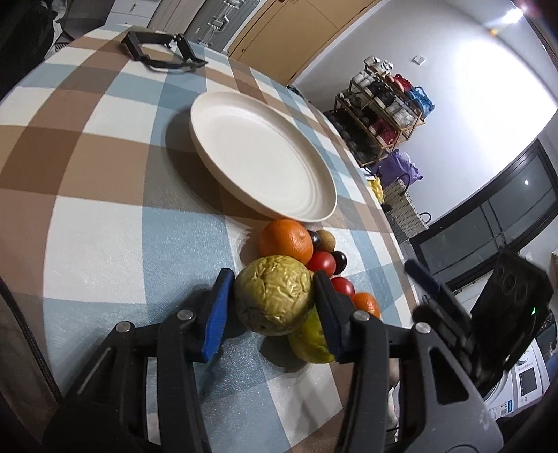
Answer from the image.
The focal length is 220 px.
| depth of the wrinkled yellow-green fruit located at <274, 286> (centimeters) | 10.1 |
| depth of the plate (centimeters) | 23.0 |
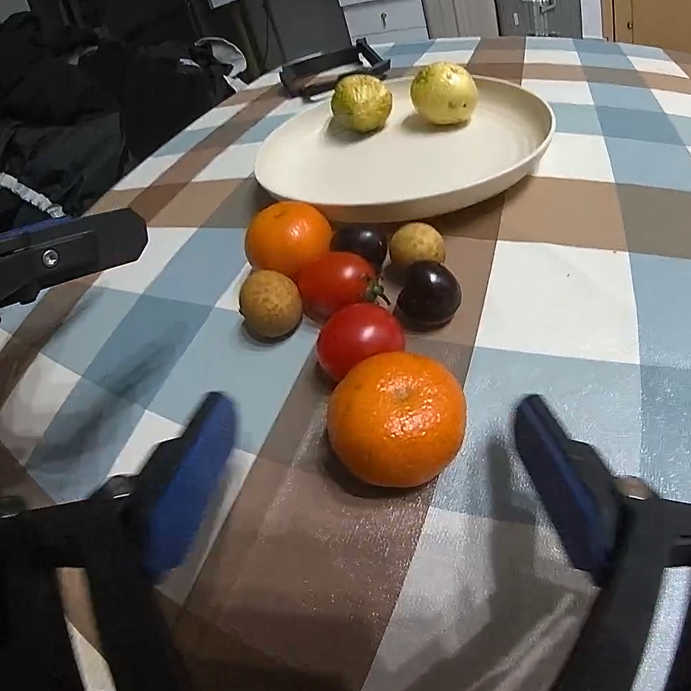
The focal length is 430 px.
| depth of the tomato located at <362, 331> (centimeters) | 14.3 |
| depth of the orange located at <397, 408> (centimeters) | 11.1 |
